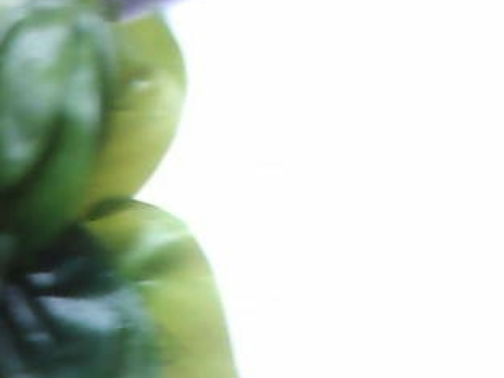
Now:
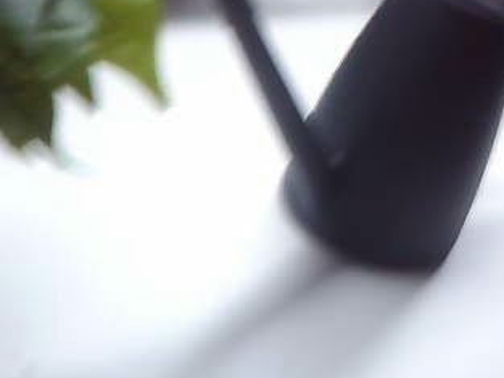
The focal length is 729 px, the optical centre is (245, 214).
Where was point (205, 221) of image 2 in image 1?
[347, 232]
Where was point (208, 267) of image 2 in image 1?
[358, 295]
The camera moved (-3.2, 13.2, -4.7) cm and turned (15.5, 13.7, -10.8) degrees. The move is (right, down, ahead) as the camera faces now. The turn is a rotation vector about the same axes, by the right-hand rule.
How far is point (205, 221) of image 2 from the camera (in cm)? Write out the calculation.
Match in image 1: (347, 232)
Lens distortion: small
Without the rotation = (347, 232) rotated by (-15.5, -13.7, 10.8) degrees = (148, 438)
Shift in y = 438 − 221 = 217 px
Pixels from centre = 438 − 214 = 224 px
Depth = (focal length × move down − pixels from centre × move ahead) ÷ shift = (729 × 13.2 − 224 × (-4.7)) ÷ 217 = (9622.8 − (-1052.8)) ÷ 217 = 10675.6 ÷ 217 = 49.2 cm
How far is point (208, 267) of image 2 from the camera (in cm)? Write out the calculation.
Match in image 1: (358, 295)
Lens distortion: small
Without the rotation = (358, 295) rotated by (-15.5, -13.7, 10.8) degrees = (146, 509)
Shift in y = 509 − 267 = 242 px
Pixels from centre = 509 − 214 = 295 px
Depth = (focal length × move down − pixels from centre × move ahead) ÷ shift = (729 × 13.2 − 295 × (-4.7)) ÷ 242 = (9622.8 − (-1386.5)) ÷ 242 = 11009.3 ÷ 242 = 45.5 cm
